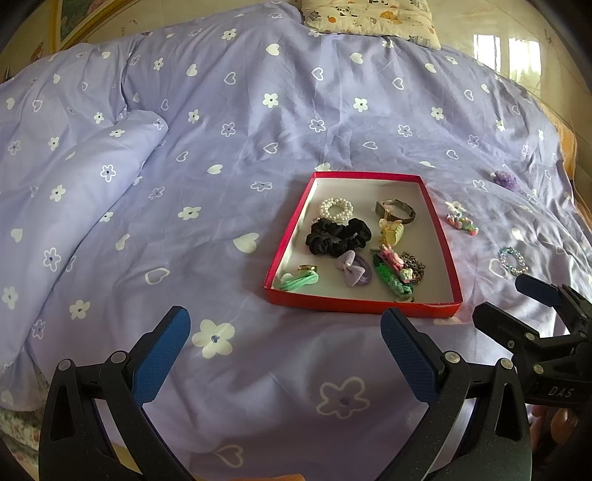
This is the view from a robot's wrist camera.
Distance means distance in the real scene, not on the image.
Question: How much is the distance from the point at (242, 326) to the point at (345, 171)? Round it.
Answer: Approx. 0.38 m

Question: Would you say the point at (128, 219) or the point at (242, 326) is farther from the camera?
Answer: The point at (128, 219)

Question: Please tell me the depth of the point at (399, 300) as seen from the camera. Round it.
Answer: Approx. 0.21 m

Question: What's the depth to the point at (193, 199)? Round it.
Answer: Approx. 0.41 m

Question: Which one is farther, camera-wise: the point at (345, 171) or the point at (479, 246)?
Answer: The point at (345, 171)

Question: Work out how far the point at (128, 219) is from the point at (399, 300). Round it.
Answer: Approx. 0.48 m

